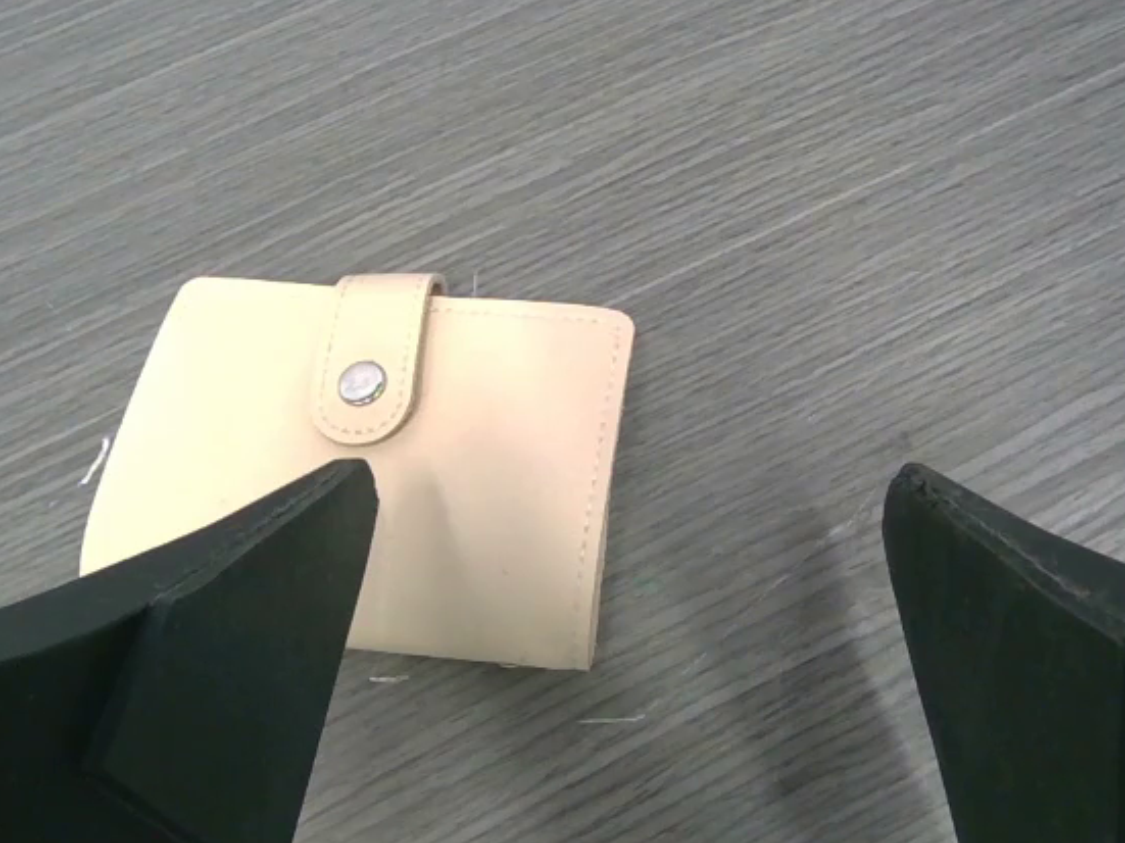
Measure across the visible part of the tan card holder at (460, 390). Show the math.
Actual size ≈ 10.3 cm
Edges: (122, 428), (610, 488)
Size in pixels = √((610 - 122)² + (488 - 428)²) = 492 px
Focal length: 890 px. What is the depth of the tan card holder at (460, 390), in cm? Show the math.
Depth = focal length · actual size / size in pixels = 890 · 10.3 / 492 = 18.6 cm
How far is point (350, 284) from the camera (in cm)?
19.2
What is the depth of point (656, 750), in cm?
17.1
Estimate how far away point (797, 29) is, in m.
0.237
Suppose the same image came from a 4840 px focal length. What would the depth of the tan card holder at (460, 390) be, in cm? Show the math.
Depth = focal length · actual size / size in pixels = 4840 · 10.3 / 492 = 101.3 cm
